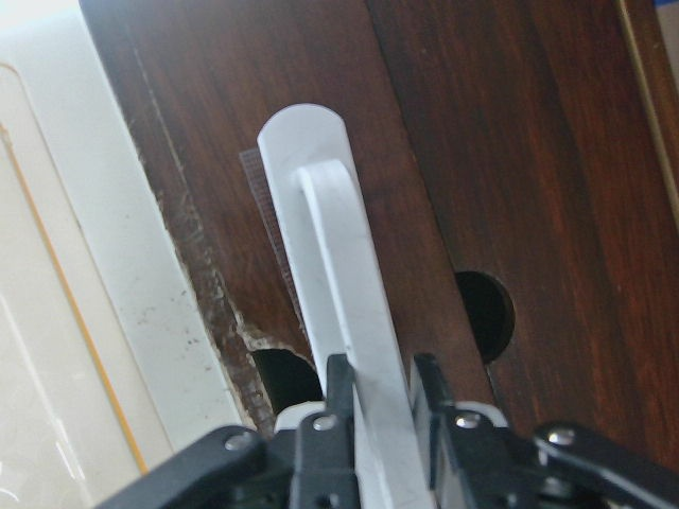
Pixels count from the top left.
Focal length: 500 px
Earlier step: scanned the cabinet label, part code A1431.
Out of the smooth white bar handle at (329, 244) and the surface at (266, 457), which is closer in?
Of the smooth white bar handle at (329, 244) and the surface at (266, 457), the shallower in depth is the surface at (266, 457).
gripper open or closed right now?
It looks mostly closed, with the fingers on either side of the white handle.
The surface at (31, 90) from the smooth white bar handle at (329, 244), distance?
As the crow flies, the surface at (31, 90) to the smooth white bar handle at (329, 244) is 11.7 centimetres.
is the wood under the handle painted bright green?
No, it's dark reddish-brown.
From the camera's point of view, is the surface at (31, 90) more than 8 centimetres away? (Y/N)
Y.
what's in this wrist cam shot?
A dark gripper is around a long white plastic handle, over dark reddish-brown wood panels with round cutouts and a white surface on the left.
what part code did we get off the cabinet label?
The part code was A1431.
